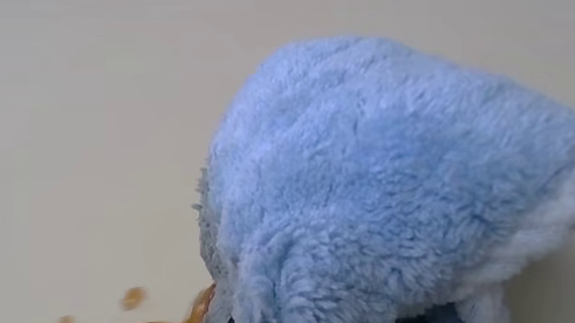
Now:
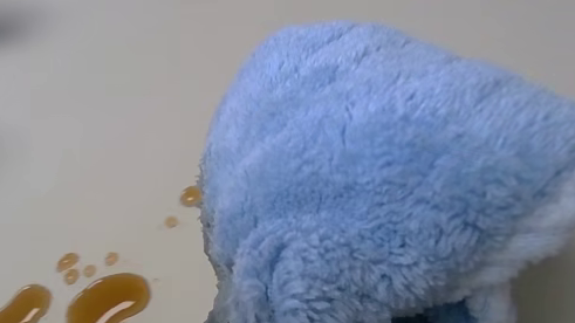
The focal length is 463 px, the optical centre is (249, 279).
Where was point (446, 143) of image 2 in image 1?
moved
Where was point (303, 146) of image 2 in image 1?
moved
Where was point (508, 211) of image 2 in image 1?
moved
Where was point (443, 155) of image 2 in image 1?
moved
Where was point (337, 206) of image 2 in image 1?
moved
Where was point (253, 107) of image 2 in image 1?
moved
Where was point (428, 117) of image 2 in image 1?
moved
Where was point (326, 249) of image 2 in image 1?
moved
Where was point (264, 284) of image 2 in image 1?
moved
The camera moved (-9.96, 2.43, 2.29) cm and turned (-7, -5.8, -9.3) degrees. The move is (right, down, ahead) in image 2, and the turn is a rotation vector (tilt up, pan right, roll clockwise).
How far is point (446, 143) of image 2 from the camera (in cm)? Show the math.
In image 1: it moved, so can't triangulate
Depth ≈ 6.6 cm
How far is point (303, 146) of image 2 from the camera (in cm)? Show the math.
In image 1: it moved, so can't triangulate
Depth ≈ 7.2 cm
